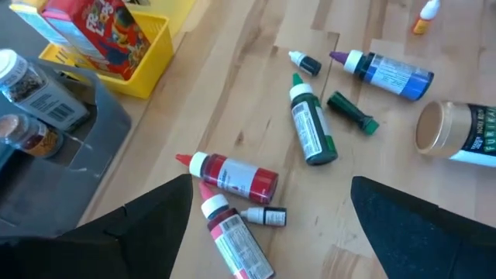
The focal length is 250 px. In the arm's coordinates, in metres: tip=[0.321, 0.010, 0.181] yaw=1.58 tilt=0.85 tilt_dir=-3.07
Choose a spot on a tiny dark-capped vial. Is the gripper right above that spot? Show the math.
Tiny dark-capped vial: pixel (263, 215)
Where the gripper would land: (273, 238)
Gap right in the picture: about -0.010 m
Gap up in the picture: about 0.020 m
Picture right, in the arm's axes = (cos(yaw), sin(yaw)) = (cos(1.58), sin(1.58)) = (-0.009, 1.000)
Picture up, in the arm's axes = (-sin(yaw), cos(yaw)) = (-1.000, -0.009)
Move = gap right * picture right + gap up * picture up = -0.010 * (-0.009, 1.000) + 0.020 * (-1.000, -0.009) = (-0.020, -0.010) m
Goal = tip + move = (0.321, 0.010) + (-0.020, -0.010) = (0.301, 0.000) m
Length of the move = sqrt((-0.020)^2 + (-0.010)^2) = 0.022 m
Lined up (within 0.02 m)? 0.022 >= 0.02, so no
